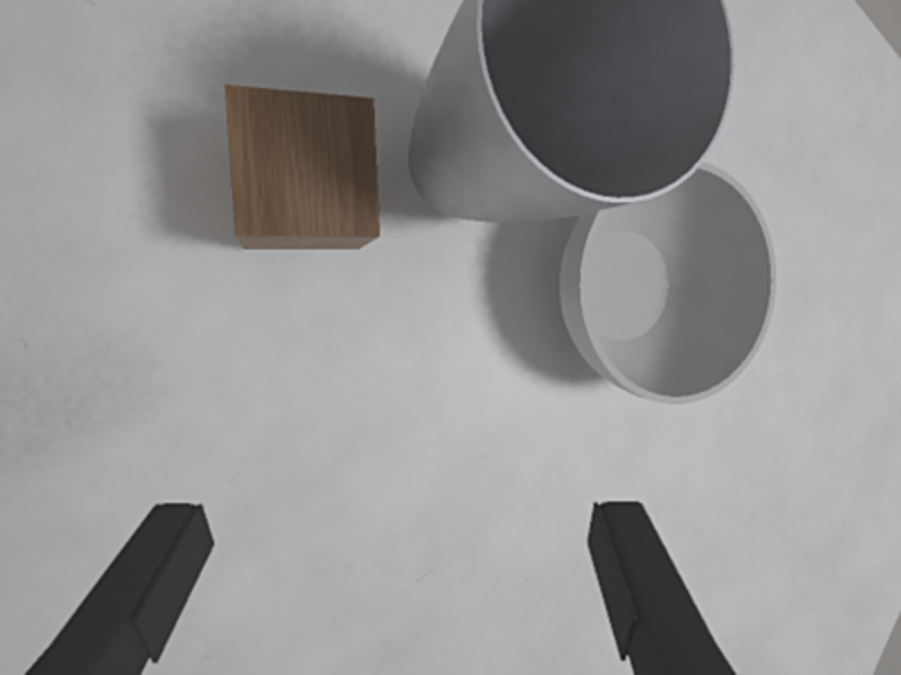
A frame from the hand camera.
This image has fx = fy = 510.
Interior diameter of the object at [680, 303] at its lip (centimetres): 12.3
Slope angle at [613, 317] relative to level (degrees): 0
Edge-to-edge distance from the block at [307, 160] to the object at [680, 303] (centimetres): 10.1
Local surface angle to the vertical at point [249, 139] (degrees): 90
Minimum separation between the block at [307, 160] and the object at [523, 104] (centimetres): 1.8
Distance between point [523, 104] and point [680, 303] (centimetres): 16.3
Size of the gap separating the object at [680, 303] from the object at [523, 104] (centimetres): 2.2
